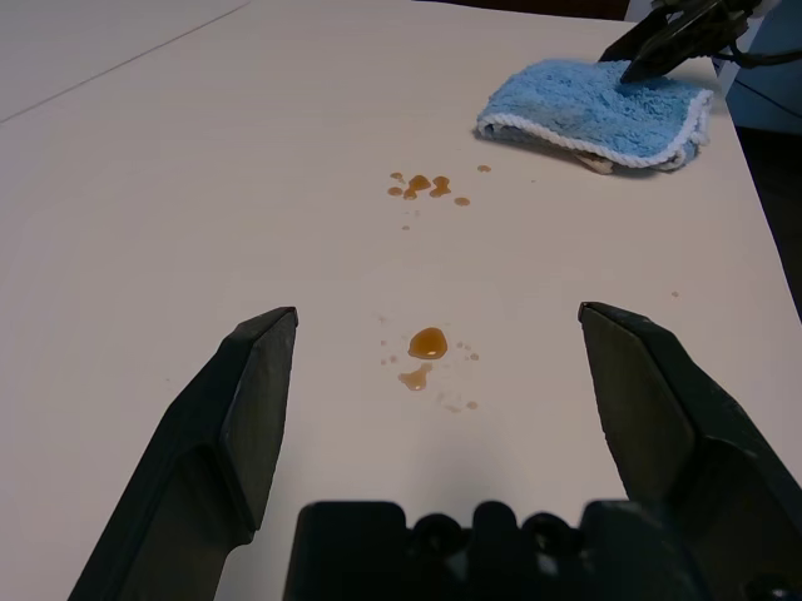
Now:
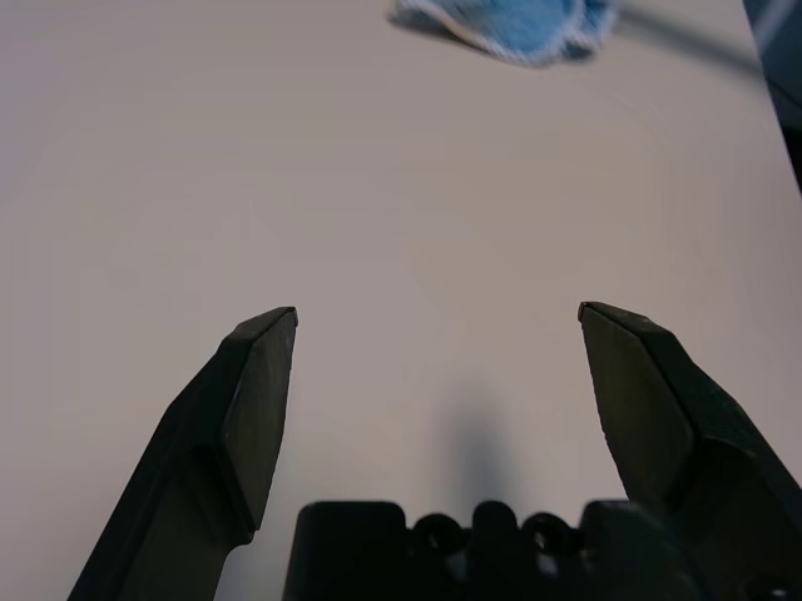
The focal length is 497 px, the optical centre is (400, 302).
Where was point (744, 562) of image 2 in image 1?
on the gripper
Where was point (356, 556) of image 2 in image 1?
on the gripper
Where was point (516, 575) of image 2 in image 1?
on the gripper
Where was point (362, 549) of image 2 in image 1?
on the gripper
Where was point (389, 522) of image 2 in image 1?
on the gripper
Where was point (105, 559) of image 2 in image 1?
on the gripper
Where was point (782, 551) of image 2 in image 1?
on the gripper
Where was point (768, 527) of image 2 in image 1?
on the gripper
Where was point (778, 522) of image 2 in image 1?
on the gripper
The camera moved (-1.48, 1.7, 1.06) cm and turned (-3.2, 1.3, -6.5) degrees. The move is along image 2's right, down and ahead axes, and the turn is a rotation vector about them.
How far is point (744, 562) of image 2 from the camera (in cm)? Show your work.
Match in image 1: it moves with the camera, so can't triangulate
Depth by eye ~ 7.0 cm
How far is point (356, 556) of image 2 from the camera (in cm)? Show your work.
Match in image 1: it moves with the camera, so can't triangulate
Depth by eye ~ 5.8 cm
